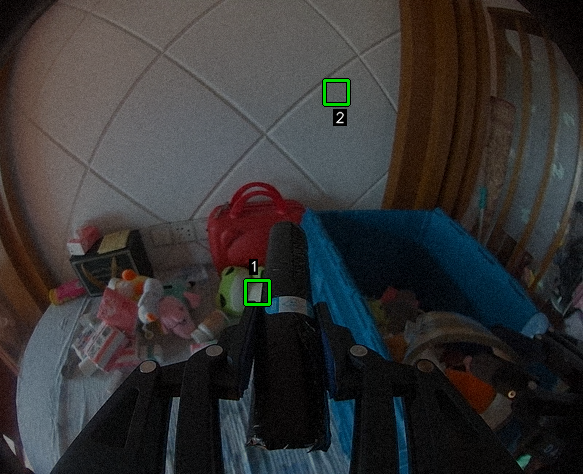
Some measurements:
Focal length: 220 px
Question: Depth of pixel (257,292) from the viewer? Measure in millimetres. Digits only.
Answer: 586

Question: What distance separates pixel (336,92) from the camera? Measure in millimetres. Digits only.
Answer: 573

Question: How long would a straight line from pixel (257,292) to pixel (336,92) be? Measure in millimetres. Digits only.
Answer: 656

